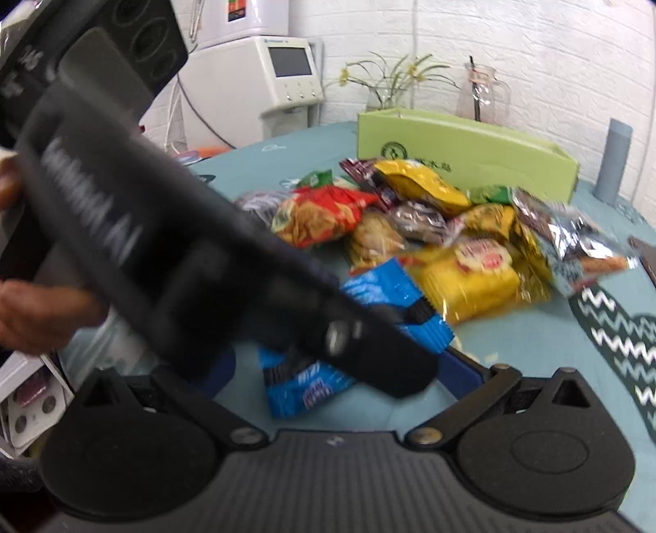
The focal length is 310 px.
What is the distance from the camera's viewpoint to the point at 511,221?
0.646ft

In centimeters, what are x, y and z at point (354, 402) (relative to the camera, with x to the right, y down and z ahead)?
(0.8, 6.3, 13.9)

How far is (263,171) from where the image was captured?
425 millimetres

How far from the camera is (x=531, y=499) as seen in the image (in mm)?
32

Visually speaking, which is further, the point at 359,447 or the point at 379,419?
the point at 379,419

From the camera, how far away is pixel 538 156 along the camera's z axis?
0.887ft

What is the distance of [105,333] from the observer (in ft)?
0.537

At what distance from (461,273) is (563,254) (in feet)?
0.228

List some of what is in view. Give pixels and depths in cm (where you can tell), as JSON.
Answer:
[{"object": "glass jug", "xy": [484, 94]}, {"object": "blue packet", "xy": [382, 294], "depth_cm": 15.5}]

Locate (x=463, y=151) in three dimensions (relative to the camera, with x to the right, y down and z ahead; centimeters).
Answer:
(14.7, -14.3, 31.5)

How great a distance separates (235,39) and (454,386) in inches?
37.63

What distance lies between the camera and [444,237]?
22.5 cm

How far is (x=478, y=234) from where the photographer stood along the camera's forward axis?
208 mm

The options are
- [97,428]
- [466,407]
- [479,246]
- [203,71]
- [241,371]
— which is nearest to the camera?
[97,428]

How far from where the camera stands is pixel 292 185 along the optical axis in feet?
1.219

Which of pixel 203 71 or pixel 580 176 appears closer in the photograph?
pixel 580 176

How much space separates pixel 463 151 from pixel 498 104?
1.349 ft

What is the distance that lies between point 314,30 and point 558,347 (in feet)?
3.350
